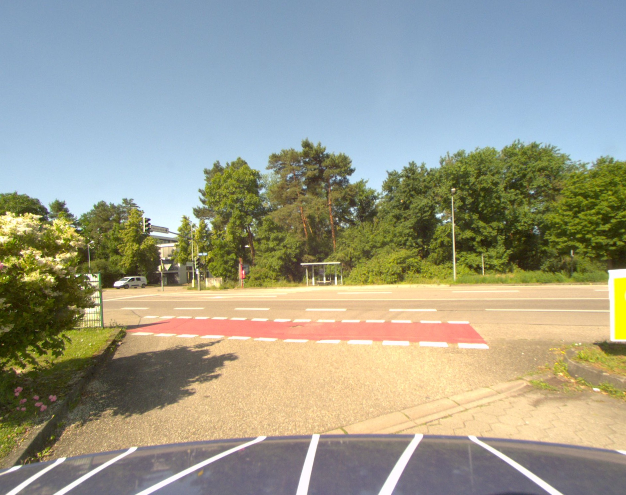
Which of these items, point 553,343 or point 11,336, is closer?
point 11,336

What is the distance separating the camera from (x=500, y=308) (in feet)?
33.6

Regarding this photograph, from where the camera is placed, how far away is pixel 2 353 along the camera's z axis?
2.94 metres

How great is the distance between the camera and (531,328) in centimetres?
721

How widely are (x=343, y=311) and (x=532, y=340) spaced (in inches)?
229

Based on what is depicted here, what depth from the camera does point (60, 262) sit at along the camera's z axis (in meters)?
3.56

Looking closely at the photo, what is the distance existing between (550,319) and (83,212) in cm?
8170

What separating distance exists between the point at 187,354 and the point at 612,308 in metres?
7.25

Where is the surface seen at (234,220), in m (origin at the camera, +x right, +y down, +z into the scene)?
(-8.93, -3.02, 35.68)

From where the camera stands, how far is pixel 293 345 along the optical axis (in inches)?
264

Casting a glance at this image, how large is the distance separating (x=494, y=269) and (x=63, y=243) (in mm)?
36823

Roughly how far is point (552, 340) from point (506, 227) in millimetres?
31567

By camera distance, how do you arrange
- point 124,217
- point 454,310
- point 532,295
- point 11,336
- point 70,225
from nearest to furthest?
point 11,336
point 454,310
point 532,295
point 70,225
point 124,217

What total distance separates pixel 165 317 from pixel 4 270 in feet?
27.4

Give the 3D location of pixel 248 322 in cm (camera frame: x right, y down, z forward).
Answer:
(-208, 241, 960)

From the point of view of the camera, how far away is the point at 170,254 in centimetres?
7344

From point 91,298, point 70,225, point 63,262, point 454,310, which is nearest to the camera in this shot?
point 63,262

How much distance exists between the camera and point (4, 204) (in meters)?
51.1

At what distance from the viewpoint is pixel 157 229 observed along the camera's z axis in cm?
2698

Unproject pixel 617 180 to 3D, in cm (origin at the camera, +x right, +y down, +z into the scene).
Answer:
(2269, -491, 2311)

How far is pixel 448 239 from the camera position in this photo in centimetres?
3213

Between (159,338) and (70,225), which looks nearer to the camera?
(159,338)

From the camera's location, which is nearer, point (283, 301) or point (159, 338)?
point (159, 338)
